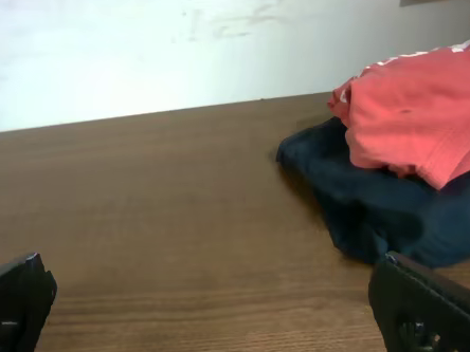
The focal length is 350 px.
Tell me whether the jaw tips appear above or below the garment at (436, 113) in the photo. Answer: below
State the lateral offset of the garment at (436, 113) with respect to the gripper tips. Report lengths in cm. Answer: 18.9 centimeters to the right
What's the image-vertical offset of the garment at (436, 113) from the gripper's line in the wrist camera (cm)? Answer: 0.5 centimeters up
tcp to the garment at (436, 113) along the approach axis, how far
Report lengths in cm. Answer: 21.3 centimeters
